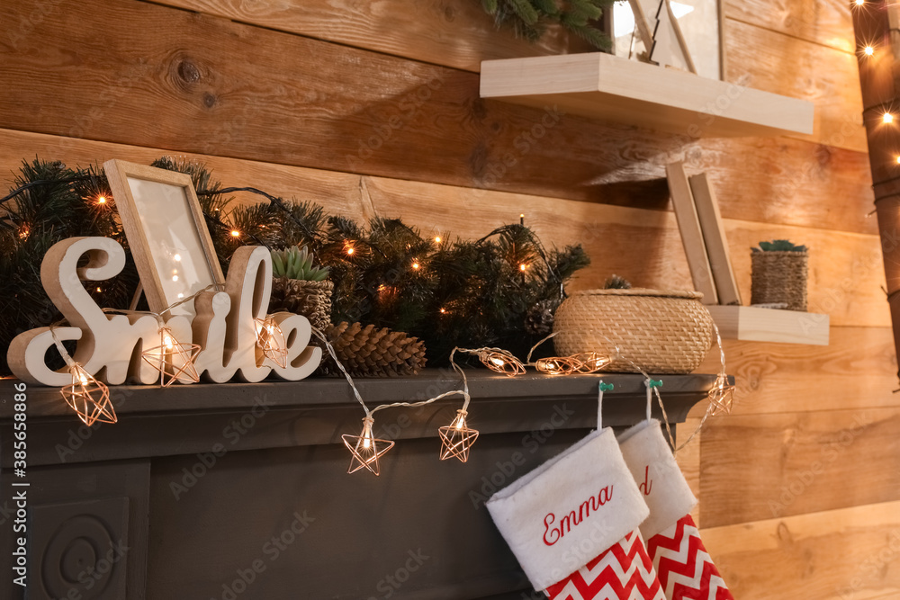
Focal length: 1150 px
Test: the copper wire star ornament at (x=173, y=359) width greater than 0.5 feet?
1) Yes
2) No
2
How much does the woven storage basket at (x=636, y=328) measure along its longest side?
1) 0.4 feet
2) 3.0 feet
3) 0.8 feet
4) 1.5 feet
3
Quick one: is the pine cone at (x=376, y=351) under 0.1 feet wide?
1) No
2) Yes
1
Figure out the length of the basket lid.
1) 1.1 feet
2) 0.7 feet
2
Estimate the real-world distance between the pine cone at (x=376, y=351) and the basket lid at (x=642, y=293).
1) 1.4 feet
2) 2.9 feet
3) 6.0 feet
1
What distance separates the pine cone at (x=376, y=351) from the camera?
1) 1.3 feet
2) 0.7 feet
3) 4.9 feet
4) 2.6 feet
3
